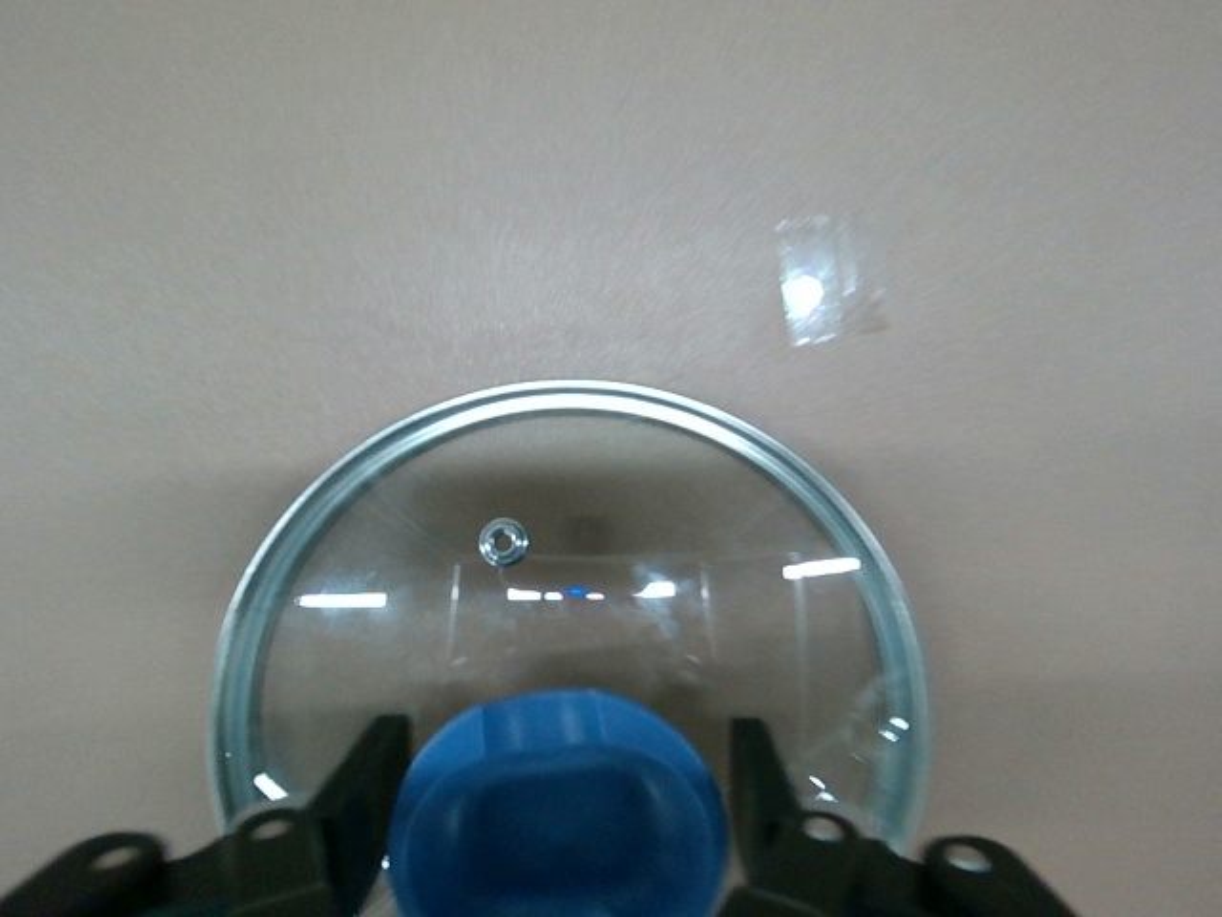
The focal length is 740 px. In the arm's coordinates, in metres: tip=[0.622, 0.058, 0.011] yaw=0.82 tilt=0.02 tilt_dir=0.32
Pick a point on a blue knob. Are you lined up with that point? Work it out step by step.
Blue knob: at (560, 807)
Spot straight below the gripper: (570, 746)
Error right in the picture ≈ -0.001 m
Error up in the picture ≈ 0.005 m (measured in the arm's xy plane; from this camera angle, the point appears below the landing spot)
Picture right, in the arm's axes = (cos(yaw), sin(yaw)) = (cos(0.82), sin(0.82)) = (0.682, 0.731)
Picture up, in the arm's axes = (-sin(yaw), cos(yaw)) = (-0.731, 0.682)
Move = error right · picture right + error up · picture up = -0.001 · (0.682, 0.731) + 0.005 · (-0.731, 0.682) = (-0.004, 0.003) m
Target = tip + move = (0.622, 0.058) + (-0.004, 0.003) = (0.618, 0.061) m
Length of the move = √((-0.004)² + 0.003²) = 0.005 m
Lined up (within 0.02 m)? 0.005 < 0.02, so yes
